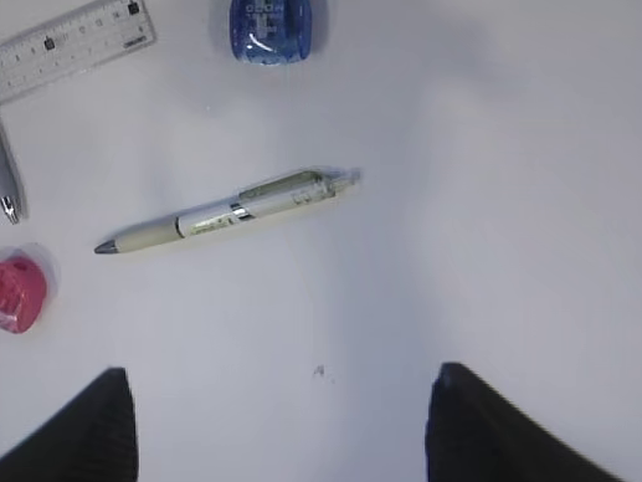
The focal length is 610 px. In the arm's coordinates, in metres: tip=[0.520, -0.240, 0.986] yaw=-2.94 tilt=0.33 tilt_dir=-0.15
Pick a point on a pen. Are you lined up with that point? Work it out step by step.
Pen: at (303, 188)
Going straight down, the gripper lands at: (388, 190)
Gap right in the picture ≈ -0.041 m
Gap up in the picture ≈ 0.001 m
Picture right, in the arm's axes = (cos(yaw), sin(yaw)) = (cos(-2.94), sin(-2.94)) = (-0.980, -0.200)
Picture up, in the arm's axes = (-sin(yaw), cos(yaw)) = (0.200, -0.980)
Move = gap right · picture right + gap up · picture up = -0.041 · (-0.980, -0.200) + 0.001 · (0.200, -0.980) = (0.040, 0.007) m
Target = tip + move = (0.520, -0.240) + (0.040, 0.007) = (0.560, -0.233) m
Length of the move = √(0.040² + 0.007²) = 0.041 m
Lined up (within 0.02 m)? 0.041 ≥ 0.02, so no
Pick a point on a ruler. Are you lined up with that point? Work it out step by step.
Ruler: at (108, 29)
Going straight down, the gripper lands at: (388, 190)
Gap right in the picture ≈ -0.149 m
Gap up in the picture ≈ 0.074 m
Picture right, in the arm's axes = (cos(yaw), sin(yaw)) = (cos(-2.94), sin(-2.94)) = (-0.980, -0.200)
Picture up, in the arm's axes = (-sin(yaw), cos(yaw)) = (0.200, -0.980)
Move = gap right · picture right + gap up · picture up = -0.149 · (-0.980, -0.200) + 0.074 · (0.200, -0.980) = (0.161, -0.043) m
Target = tip + move = (0.520, -0.240) + (0.161, -0.043) = (0.681, -0.283) m
Length of the move = √(0.161² + (-0.043)²) = 0.167 m
Lined up (within 0.02 m)? 0.167 ≥ 0.02, so no
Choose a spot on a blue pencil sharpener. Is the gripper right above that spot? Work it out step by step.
Blue pencil sharpener: at (271, 10)
Going straight down, the gripper lands at: (388, 190)
Gap right in the picture ≈ -0.056 m
Gap up in the picture ≈ 0.081 m
Picture right, in the arm's axes = (cos(yaw), sin(yaw)) = (cos(-2.94), sin(-2.94)) = (-0.980, -0.200)
Picture up, in the arm's axes = (-sin(yaw), cos(yaw)) = (0.200, -0.980)
Move = gap right · picture right + gap up · picture up = -0.056 · (-0.980, -0.200) + 0.081 · (0.200, -0.980) = (0.071, -0.068) m
Target = tip + move = (0.520, -0.240) + (0.071, -0.068) = (0.591, -0.308) m
Length of the move = √(0.071² + (-0.068)²) = 0.098 m
Lined up (within 0.02 m)? 0.098 ≥ 0.02, so no
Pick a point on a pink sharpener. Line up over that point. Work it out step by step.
Pink sharpener: at (9, 291)
Going straight down, the gripper lands at: (388, 190)
Gap right in the picture ≈ -0.207 m
Gap up in the picture ≈ -0.065 m
Picture right, in the arm's axes = (cos(yaw), sin(yaw)) = (cos(-2.94), sin(-2.94)) = (-0.980, -0.200)
Picture up, in the arm's axes = (-sin(yaw), cos(yaw)) = (0.200, -0.980)
Move = gap right · picture right + gap up · picture up = -0.207 · (-0.980, -0.200) + (-0.065) · (0.200, -0.980) = (0.190, 0.105) m
Target = tip + move = (0.520, -0.240) + (0.190, 0.105) = (0.710, -0.135) m
Length of the move = √(0.190² + 0.105²) = 0.217 m
Lined up before the move (within 0.02 m)? 0.217 ≥ 0.02, so no
